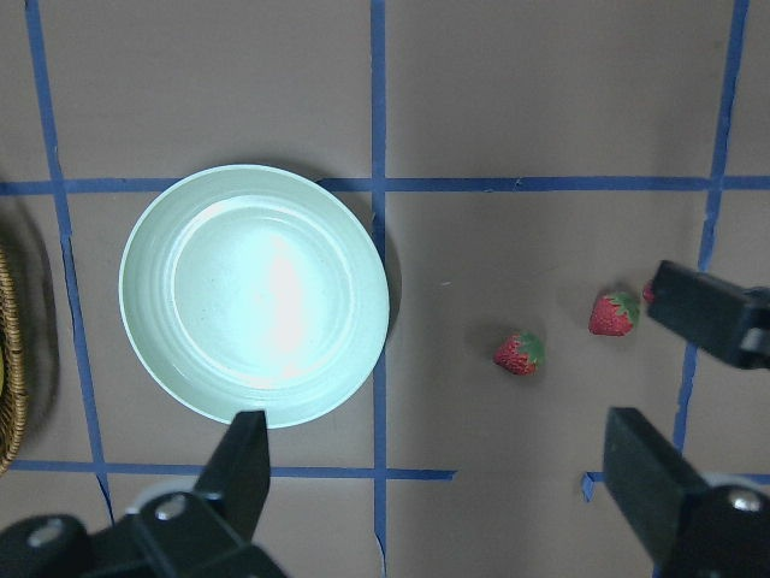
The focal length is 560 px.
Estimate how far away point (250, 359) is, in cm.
43.5
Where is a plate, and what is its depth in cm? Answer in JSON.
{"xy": [254, 294], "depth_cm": 42.3}
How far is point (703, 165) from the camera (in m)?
0.392
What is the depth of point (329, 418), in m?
0.453
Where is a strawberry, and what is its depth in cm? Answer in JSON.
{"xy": [520, 353], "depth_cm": 40.9}
